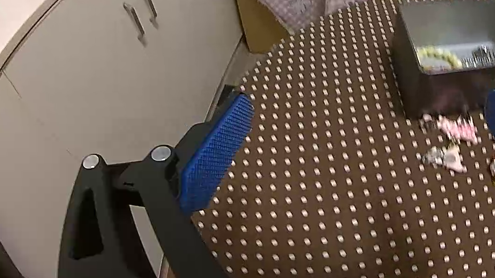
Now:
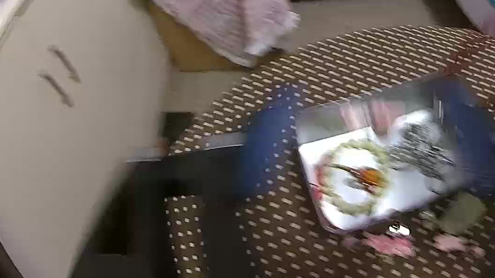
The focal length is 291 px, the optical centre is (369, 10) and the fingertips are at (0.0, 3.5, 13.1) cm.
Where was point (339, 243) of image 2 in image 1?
[414, 124]
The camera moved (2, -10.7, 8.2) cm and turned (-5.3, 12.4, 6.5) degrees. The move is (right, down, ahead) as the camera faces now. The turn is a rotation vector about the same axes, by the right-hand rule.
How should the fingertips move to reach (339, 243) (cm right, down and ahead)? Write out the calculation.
In image 1: (414, 124)
Lens distortion: too large to triangulate
Depth by eye ≈ 17.2 cm
Right of the camera ≈ -2.4 cm
Down from the camera ≈ 18.2 cm
Offset = (right, down, depth) − fingertips = (-2.4, 18.2, 17.2) − (0.0, 3.5, 13.1) = (-2.4, 14.7, 4.1) cm
Between the fingers? no
